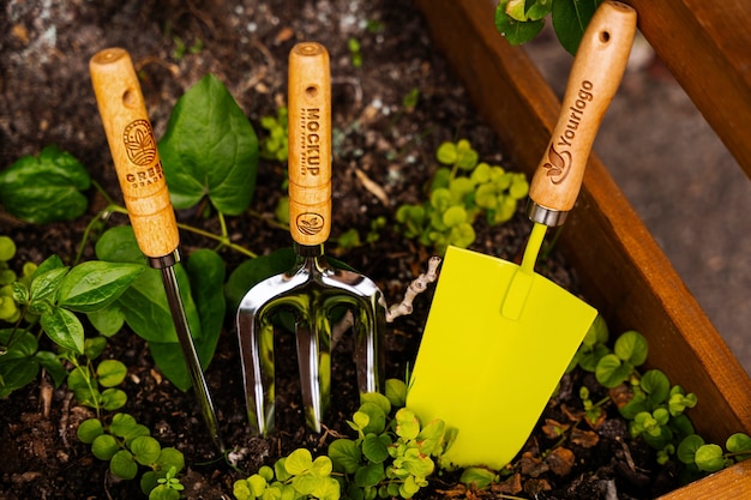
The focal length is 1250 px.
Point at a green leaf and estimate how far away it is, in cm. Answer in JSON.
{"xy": [210, 150], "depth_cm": 90.2}
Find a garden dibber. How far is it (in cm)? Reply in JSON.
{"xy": [146, 199], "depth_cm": 74.0}
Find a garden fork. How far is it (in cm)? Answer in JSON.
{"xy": [310, 269], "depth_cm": 82.4}
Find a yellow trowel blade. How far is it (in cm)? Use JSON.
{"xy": [493, 355], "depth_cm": 85.8}
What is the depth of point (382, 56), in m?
1.086
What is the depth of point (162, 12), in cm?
107.1
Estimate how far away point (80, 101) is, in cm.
103.2
